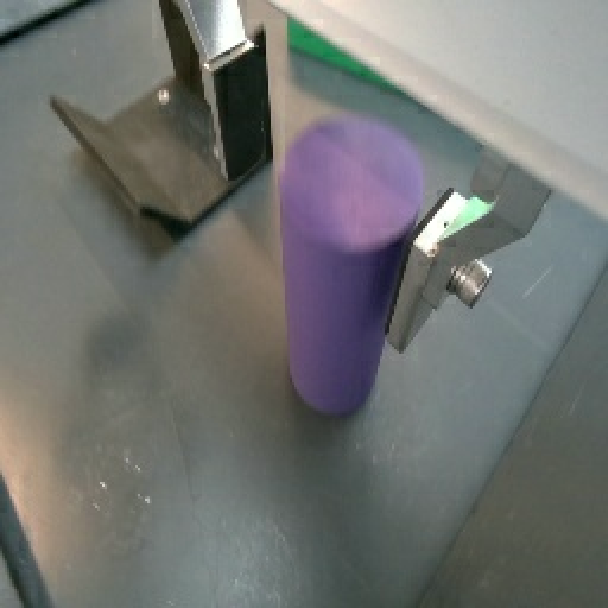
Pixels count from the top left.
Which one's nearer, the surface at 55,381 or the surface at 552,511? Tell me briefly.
It's the surface at 552,511.
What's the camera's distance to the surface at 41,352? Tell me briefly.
Maybe 21.5 cm.
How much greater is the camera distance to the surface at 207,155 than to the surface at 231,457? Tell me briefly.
8.8 cm.
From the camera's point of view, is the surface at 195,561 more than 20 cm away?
No.
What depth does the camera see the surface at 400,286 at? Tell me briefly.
It's 12.8 cm away.
